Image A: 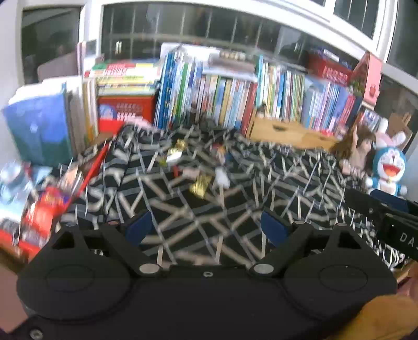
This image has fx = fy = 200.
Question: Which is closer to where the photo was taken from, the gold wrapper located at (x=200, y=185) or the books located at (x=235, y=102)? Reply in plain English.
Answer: Between the books located at (x=235, y=102) and the gold wrapper located at (x=200, y=185), the nearer to the camera turns out to be the gold wrapper.

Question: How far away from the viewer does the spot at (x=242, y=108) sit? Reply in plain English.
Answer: The depth of the spot at (x=242, y=108) is 73 centimetres.

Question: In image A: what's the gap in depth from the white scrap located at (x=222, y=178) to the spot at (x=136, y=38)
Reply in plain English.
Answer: How much farther the spot at (x=136, y=38) is than the white scrap located at (x=222, y=178) from the camera: 20 centimetres.

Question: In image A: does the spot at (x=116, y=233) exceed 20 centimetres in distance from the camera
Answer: no

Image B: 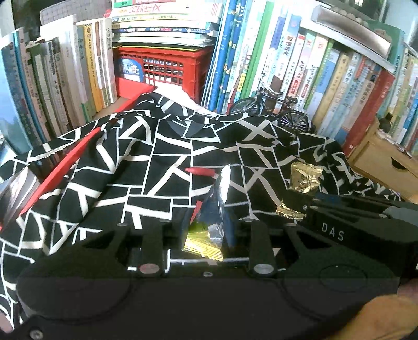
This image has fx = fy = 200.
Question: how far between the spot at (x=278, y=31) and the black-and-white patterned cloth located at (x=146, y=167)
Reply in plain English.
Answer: A straight line from the spot at (x=278, y=31) to the black-and-white patterned cloth located at (x=146, y=167) would be 33 centimetres long.

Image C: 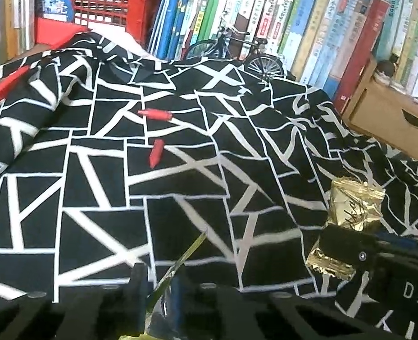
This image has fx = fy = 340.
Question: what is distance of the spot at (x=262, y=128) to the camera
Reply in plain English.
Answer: Along the camera's viewing axis, the spot at (x=262, y=128) is 48 centimetres out.

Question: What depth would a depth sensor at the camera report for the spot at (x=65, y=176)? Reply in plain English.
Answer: Judging by eye, the spot at (x=65, y=176) is 34 centimetres from the camera.

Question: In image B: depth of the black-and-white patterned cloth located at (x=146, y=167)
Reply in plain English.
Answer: The estimated depth of the black-and-white patterned cloth located at (x=146, y=167) from the camera is 30 centimetres.

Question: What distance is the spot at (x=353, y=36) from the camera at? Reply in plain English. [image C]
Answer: Judging by eye, the spot at (x=353, y=36) is 50 centimetres from the camera.

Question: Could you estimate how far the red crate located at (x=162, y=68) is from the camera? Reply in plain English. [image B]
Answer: The distance from the camera to the red crate located at (x=162, y=68) is 37 centimetres.

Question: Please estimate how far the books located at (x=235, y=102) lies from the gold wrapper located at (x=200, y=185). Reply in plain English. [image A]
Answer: Measured in 3D, the distance from the books located at (x=235, y=102) to the gold wrapper located at (x=200, y=185) is 37 centimetres.

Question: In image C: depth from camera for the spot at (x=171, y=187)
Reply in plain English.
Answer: The depth of the spot at (x=171, y=187) is 36 centimetres.

